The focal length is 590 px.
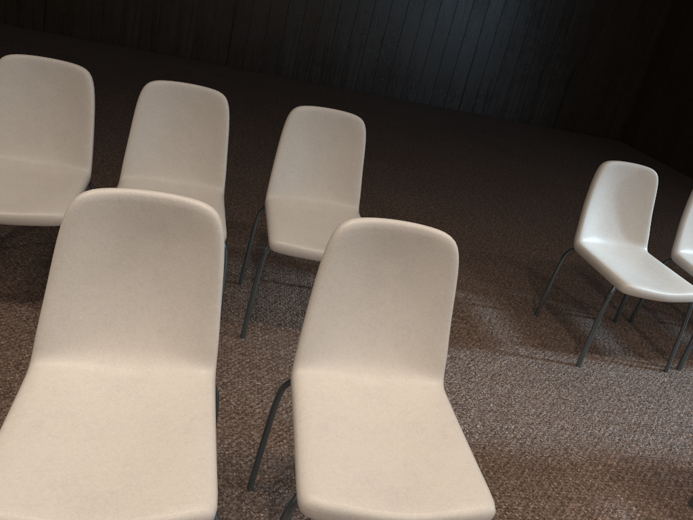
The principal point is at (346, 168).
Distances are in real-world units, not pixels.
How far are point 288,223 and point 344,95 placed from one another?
5.13 meters

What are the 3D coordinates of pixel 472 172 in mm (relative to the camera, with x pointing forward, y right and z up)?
(5477, 1159, -43)

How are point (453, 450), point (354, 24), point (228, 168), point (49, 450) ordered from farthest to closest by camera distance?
point (354, 24), point (228, 168), point (453, 450), point (49, 450)

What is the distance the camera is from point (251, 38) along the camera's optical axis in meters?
7.44

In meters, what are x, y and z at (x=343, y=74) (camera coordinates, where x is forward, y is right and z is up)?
(7.81, -0.04, 1.23)

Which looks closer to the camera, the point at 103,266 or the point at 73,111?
the point at 103,266

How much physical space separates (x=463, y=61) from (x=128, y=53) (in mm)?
4284

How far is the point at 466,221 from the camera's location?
4.26 meters

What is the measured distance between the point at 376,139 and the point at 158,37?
127 inches

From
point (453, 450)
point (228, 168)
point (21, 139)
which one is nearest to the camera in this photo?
point (453, 450)

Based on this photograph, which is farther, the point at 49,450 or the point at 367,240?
the point at 367,240

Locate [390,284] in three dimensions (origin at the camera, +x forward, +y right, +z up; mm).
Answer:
(1654, 124, -324)

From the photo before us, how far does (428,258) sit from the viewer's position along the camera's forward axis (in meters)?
1.63

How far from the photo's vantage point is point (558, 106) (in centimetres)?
850

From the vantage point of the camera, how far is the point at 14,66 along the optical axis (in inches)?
92.4

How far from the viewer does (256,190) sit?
393 centimetres

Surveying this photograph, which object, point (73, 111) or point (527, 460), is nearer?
point (527, 460)

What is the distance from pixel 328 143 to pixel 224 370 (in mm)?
1064

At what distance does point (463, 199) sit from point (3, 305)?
3.32 metres

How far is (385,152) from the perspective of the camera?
546 centimetres

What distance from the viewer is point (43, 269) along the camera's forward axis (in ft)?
8.44

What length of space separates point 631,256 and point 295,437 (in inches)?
89.6

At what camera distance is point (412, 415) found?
155 centimetres
